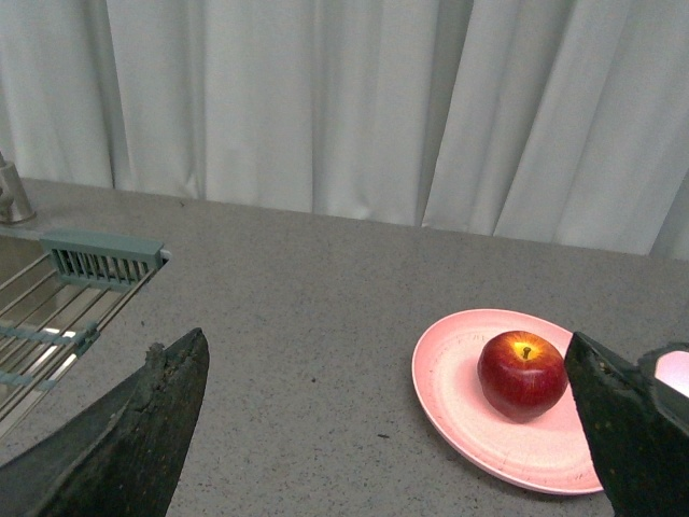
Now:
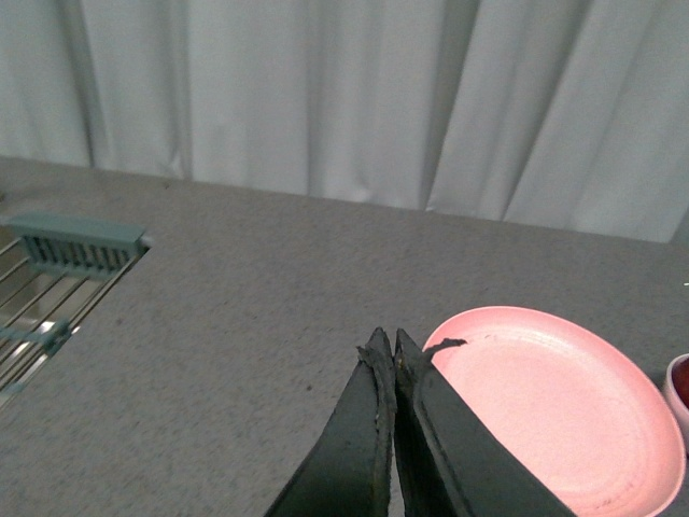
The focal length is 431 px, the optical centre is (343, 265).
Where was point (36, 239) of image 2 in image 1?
[64, 252]
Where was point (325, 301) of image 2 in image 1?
[328, 306]
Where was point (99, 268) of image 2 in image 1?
[120, 280]
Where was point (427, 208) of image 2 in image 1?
[423, 224]
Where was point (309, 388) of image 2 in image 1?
[314, 380]
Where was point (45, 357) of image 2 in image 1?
[75, 356]
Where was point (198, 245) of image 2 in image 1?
[212, 257]
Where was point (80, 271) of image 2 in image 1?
[102, 283]
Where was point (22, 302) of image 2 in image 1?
[47, 312]
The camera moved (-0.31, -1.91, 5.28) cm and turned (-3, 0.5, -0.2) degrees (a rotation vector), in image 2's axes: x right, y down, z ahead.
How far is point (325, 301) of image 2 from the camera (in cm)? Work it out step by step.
Match in image 1: (328, 306)
Lens distortion: small
With the camera's turn undone = (328, 306) rotated by (3, -0.5, 0.2) degrees = (324, 283)
Disparity in y = 283 - 301 = -18 px
Pixels from centre = 283 - 265 = 18 px
Depth = (focal length · move down - pixels from centre · move ahead) / disparity = (431 · (-1.91) - 18 · 5.28) / (-18) = (-823.21 - 95.04) / (-18) = -918.25 / (-18) = 51.0 cm
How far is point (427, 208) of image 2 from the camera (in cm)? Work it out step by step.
Match in image 1: (423, 224)
Lens distortion: small
With the camera's turn undone = (423, 224) rotated by (3, -0.5, 0.2) degrees = (420, 201)
Disparity in x = 420 - 427 = -7 px, too small to triangulate
Depth ≈ 71.3 cm
